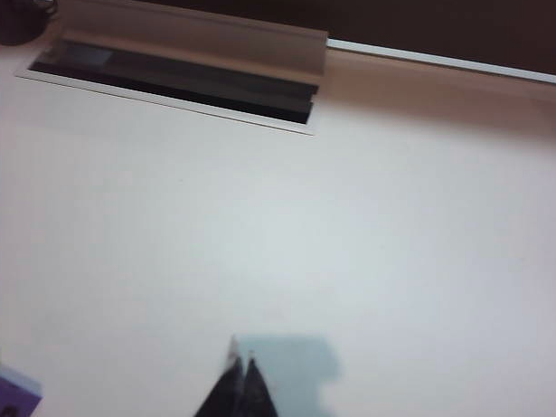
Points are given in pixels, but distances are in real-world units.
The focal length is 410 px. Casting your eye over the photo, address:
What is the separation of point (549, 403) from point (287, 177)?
11.98 inches

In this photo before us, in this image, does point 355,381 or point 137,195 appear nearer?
point 355,381

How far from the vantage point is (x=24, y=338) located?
35.5 centimetres

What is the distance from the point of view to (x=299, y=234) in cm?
40.9

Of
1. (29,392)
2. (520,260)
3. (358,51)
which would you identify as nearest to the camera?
(29,392)

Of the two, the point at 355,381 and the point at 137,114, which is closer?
the point at 355,381

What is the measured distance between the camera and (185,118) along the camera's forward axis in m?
0.493

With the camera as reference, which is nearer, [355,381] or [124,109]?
[355,381]

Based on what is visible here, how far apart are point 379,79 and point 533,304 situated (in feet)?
1.035

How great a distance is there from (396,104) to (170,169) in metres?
0.282

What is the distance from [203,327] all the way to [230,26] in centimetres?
36.3

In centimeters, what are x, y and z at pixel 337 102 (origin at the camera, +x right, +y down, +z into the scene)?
(7.4, -13.1, 50.7)

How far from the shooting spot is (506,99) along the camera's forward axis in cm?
50.9

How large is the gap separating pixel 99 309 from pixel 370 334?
239mm

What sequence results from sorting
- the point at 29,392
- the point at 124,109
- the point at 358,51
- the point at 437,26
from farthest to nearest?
the point at 358,51, the point at 124,109, the point at 437,26, the point at 29,392

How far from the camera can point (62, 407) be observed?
32.6 centimetres

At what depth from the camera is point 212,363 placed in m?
0.344

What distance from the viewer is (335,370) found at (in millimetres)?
341

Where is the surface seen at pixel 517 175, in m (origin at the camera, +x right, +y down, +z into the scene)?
(0.260, -0.035, 0.446)

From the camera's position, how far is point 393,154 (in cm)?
46.3

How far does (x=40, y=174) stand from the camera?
0.450 metres

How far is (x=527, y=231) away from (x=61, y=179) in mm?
485

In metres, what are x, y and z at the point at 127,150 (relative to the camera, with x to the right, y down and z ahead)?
(-0.169, -0.065, 0.467)
